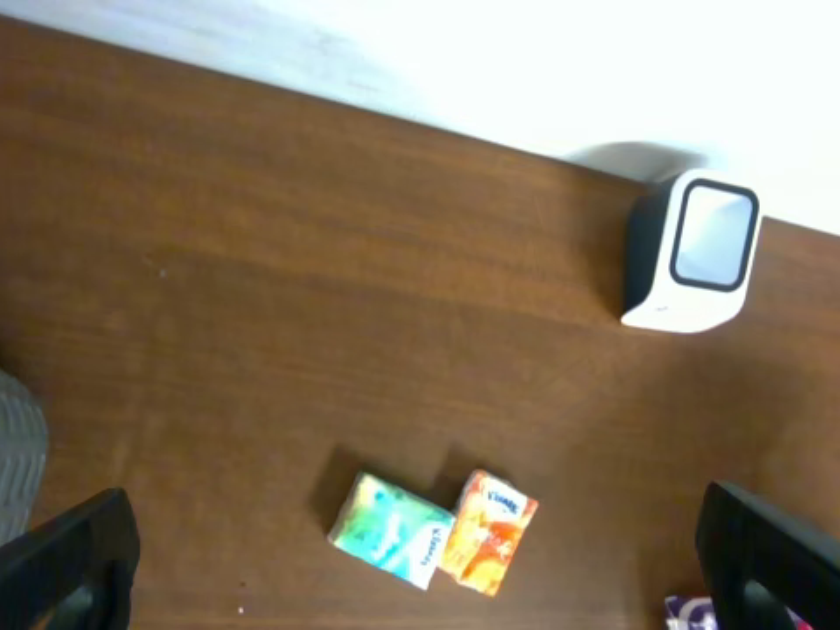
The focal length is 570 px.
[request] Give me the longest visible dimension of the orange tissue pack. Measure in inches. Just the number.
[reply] 3.0
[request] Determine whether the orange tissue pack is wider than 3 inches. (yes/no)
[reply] no
